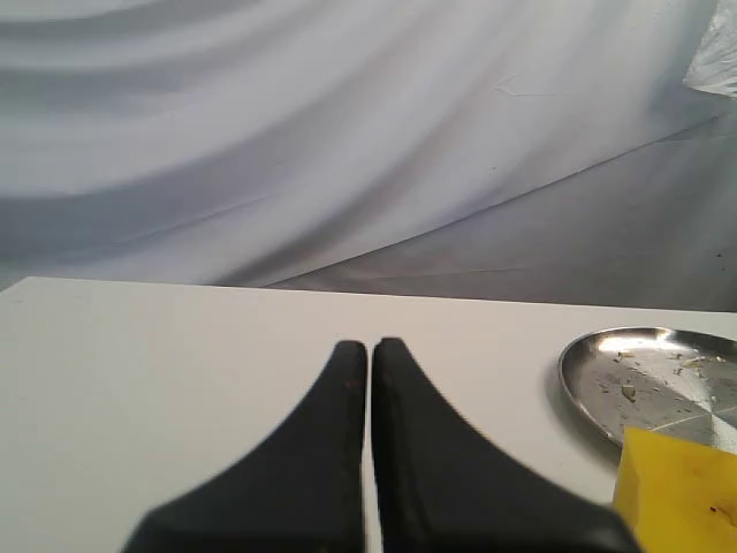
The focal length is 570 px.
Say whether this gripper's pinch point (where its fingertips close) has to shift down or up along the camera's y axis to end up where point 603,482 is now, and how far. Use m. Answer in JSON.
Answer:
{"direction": "down", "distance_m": 0.140}

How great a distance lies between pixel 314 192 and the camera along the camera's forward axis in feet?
3.931

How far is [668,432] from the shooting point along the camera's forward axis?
1.575 ft

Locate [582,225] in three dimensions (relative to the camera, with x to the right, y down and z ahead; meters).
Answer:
(0.467, -0.056, 1.233)

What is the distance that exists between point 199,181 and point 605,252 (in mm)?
884

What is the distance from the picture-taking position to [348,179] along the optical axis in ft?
3.907

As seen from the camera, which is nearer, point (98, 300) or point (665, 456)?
point (665, 456)

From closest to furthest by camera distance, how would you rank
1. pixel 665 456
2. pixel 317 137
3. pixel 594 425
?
pixel 665 456 → pixel 594 425 → pixel 317 137

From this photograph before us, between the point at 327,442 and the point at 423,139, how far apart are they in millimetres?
1131

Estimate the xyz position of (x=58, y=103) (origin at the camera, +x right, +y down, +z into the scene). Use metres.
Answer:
(-0.607, -0.291, 1.127)

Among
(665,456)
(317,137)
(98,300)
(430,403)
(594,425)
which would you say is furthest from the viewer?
(317,137)

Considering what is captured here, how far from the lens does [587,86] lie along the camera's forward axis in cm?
114.5

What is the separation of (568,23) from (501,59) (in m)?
0.138

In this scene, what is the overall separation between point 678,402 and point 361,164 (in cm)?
79.1

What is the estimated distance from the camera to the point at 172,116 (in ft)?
3.740

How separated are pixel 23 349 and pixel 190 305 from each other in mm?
180

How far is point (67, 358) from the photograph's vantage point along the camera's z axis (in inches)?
23.15

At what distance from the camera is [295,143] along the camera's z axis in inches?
45.79

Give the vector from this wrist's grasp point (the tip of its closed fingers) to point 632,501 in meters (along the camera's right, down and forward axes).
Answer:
(0.152, 0.113, 0.211)

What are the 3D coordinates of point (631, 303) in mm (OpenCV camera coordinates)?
(594, 117, 1279)

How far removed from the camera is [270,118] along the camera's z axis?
1.145 meters

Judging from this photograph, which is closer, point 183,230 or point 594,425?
point 594,425

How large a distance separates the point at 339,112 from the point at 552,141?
0.444 meters

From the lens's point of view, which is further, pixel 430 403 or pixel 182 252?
pixel 182 252

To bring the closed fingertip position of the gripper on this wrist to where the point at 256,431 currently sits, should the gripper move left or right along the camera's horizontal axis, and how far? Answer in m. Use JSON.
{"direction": "left", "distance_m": 0.094}

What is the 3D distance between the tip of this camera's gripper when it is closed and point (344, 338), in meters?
0.517

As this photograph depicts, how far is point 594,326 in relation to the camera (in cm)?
66.3
